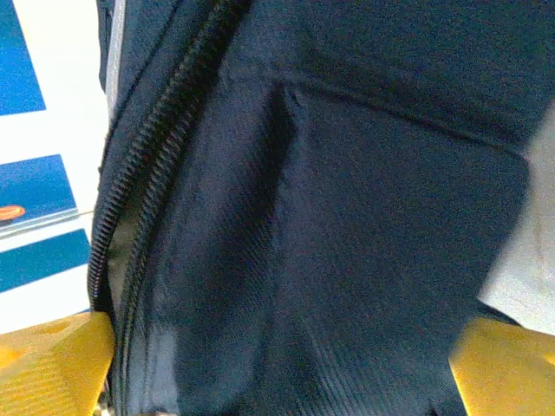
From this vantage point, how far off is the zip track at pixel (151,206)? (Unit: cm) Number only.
9
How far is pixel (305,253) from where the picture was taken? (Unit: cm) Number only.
8
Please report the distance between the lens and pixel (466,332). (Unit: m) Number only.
0.08
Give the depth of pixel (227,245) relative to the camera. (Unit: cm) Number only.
9
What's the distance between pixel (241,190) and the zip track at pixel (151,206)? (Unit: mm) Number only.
24
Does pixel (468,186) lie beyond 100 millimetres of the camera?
no
